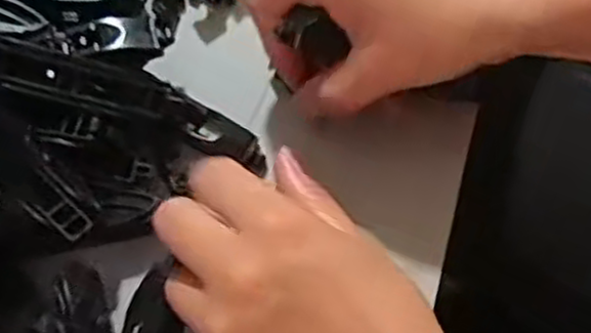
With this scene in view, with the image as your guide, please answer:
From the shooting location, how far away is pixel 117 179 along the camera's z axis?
0.329 m

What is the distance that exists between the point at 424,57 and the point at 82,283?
0.166 m

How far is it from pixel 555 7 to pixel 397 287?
0.115 m

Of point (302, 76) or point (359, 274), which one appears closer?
point (359, 274)

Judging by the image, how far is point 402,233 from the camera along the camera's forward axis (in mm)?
338

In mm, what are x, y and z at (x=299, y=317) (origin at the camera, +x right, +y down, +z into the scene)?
(2, 52, 255)

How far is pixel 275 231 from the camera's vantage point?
0.862 ft

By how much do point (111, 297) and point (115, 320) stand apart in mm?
12

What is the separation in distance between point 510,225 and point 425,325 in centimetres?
21.8

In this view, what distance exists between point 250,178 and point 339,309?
59mm

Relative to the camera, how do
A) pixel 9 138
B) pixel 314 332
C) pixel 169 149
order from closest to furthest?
pixel 314 332 → pixel 9 138 → pixel 169 149

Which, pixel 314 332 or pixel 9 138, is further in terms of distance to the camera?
pixel 9 138

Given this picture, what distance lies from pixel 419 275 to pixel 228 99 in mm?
118

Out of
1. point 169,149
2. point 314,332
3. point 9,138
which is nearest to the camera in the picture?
point 314,332

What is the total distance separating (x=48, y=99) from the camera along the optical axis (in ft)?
1.038

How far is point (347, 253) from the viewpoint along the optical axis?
0.267 m

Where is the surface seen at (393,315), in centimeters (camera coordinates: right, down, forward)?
(3.5, 5.3, 26.2)

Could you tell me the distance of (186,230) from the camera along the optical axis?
0.918 feet

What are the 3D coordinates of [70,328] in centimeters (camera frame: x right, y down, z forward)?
(-8.9, 6.6, 31.2)

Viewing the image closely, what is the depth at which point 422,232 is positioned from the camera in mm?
337

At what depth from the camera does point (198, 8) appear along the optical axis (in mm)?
363

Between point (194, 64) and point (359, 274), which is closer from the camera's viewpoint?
point (359, 274)

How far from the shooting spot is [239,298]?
0.846ft
